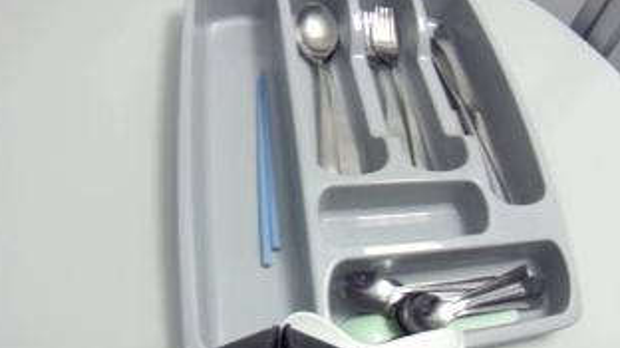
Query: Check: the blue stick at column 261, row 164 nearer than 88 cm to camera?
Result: yes
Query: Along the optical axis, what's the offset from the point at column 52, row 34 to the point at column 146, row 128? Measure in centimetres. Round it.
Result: -6
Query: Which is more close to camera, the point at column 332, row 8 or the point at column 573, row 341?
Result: point at column 573, row 341
